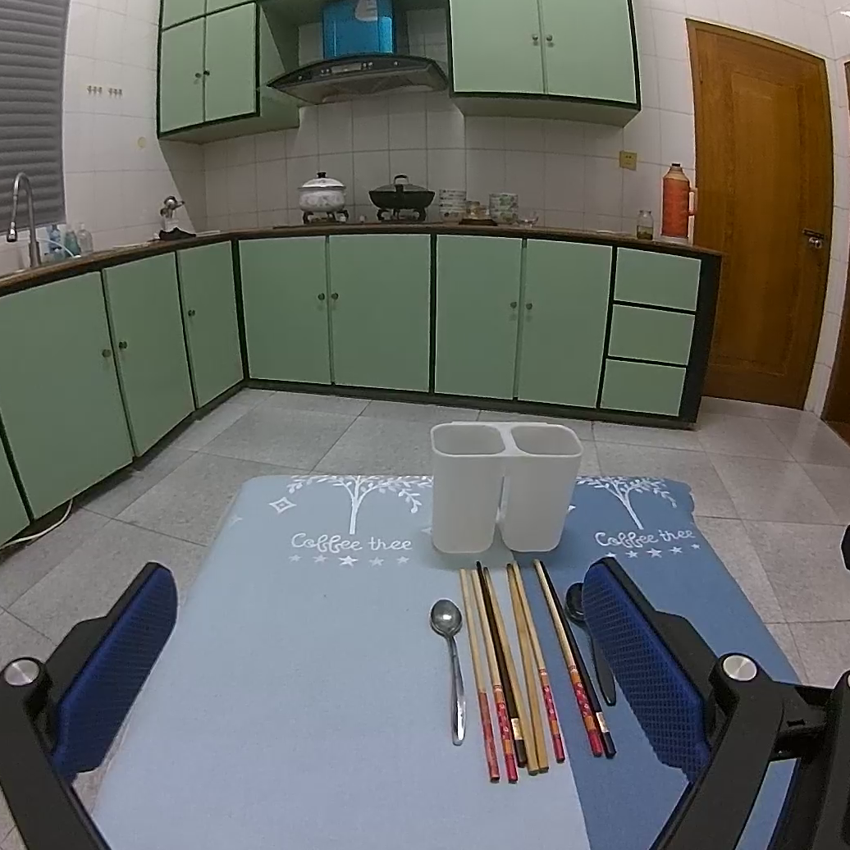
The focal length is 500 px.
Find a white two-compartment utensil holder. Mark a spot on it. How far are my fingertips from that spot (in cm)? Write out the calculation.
Where the fingertips would meet: at (380, 549), depth ≈ 13.1 cm
White two-compartment utensil holder: at (509, 477), depth ≈ 47.9 cm
Forward = object depth - fingertip depth = 47.9 - 13.1 = 34.8 cm
Right of the fingertips ≈ 12.6 cm
Down from the fingertips ≈ 2.2 cm
Distance = √(forward² + right² + down²) = √(34.8² + 12.6² + 2.2²) = 37.1 cm
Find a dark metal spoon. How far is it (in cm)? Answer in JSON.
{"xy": [568, 603], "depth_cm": 43.1}
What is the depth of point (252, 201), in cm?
264.2
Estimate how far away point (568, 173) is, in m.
2.131
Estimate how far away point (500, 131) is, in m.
2.147
